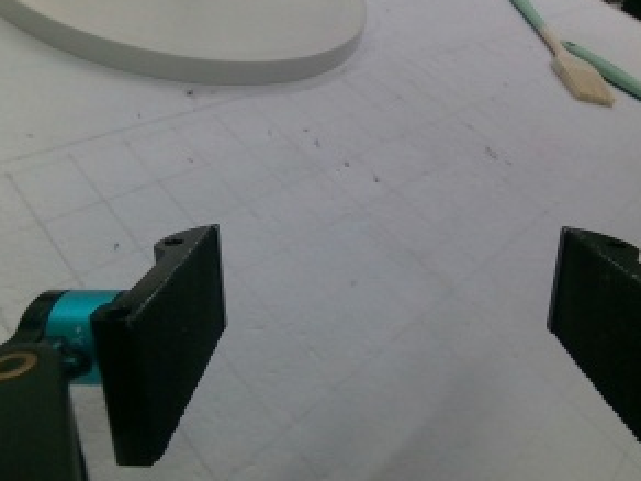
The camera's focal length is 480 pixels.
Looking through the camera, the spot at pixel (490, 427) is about 0.140 m away.
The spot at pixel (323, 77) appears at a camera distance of 0.247 m.
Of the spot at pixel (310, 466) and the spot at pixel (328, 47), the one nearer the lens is the spot at pixel (310, 466).
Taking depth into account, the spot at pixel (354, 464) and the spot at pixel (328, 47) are 0.200 m apart.
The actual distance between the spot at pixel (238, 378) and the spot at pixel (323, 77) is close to 0.169 m.
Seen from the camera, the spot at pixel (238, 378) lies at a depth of 0.133 m.
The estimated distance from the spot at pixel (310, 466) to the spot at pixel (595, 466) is 0.088 m.
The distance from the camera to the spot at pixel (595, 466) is 0.140 m.
